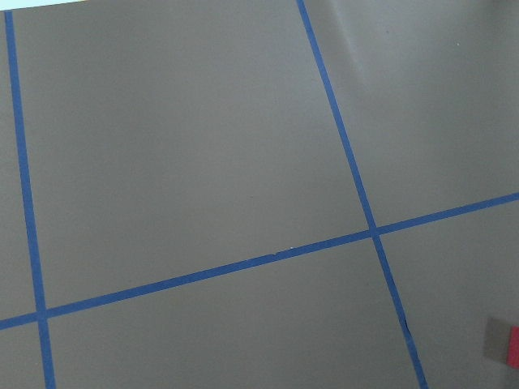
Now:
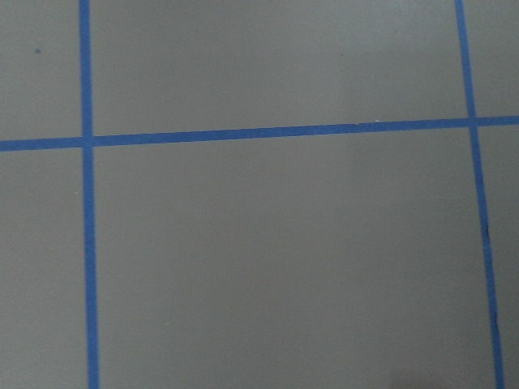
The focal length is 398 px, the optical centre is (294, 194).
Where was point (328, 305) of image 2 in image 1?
out of view
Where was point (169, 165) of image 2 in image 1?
[116, 322]
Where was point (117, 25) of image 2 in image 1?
[59, 209]
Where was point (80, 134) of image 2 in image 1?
[34, 310]
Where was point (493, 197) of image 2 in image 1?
[403, 293]
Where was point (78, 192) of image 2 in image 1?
[37, 362]
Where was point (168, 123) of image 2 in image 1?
[111, 285]
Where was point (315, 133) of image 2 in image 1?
[240, 268]
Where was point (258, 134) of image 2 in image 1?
[191, 279]
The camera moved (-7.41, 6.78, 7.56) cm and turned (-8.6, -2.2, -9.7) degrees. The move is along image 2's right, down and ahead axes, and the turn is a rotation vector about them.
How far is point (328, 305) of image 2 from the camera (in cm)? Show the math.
Match in image 1: out of view, so can't triangulate
Depth ~ 38.8 cm
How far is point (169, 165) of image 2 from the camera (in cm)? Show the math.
Match in image 1: (116, 322)
Lens distortion: small
Without the rotation = (116, 322) rotated by (8.6, 2.2, 9.7) degrees = (126, 229)
Parallax in y = 229 - 165 = 64 px
Pixels from centre = 229 - 194 = 35 px
Depth = (focal length * move down - pixels from centre * move ahead) / parallax = (398 * 6.78 - 35 * 7.56) / 64 = (2698.44 - 264.6) / 64 = 2433.84 / 64 = 38.0 cm
